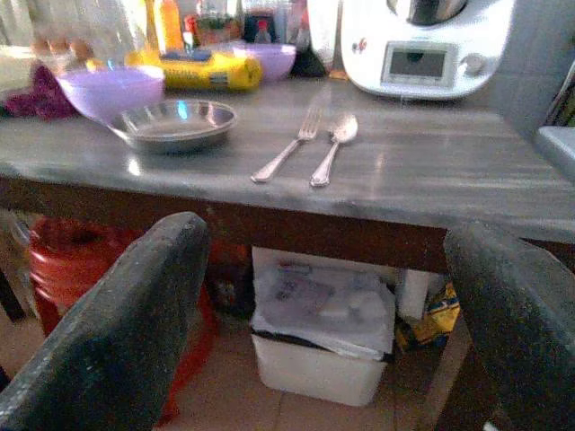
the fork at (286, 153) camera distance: 0.431 meters
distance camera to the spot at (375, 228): 0.345 meters
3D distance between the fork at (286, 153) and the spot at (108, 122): 0.267 meters
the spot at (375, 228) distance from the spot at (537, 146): 0.388 meters
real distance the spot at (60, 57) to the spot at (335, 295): 0.808 meters
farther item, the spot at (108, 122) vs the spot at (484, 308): the spot at (108, 122)
